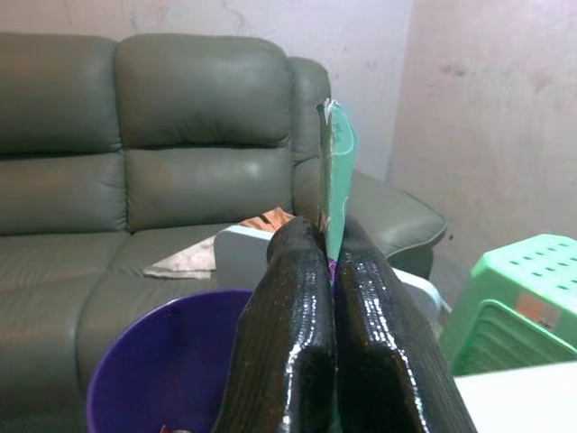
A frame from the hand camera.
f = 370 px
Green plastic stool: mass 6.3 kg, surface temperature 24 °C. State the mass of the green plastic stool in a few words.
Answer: It is 6.3 kg.
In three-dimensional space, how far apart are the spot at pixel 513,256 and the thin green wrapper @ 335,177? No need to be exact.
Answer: approx. 0.73 m
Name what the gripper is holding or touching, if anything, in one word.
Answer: Wrapper
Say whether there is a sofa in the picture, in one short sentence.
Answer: Yes, there is a sofa in the picture.
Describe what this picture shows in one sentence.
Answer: A black gripper holds a thin green wrapper upright near a purple tub, with a grey-green sofa and a green plastic stool in the room behind.
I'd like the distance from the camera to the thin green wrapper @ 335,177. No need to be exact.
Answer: approx. 0.07 m
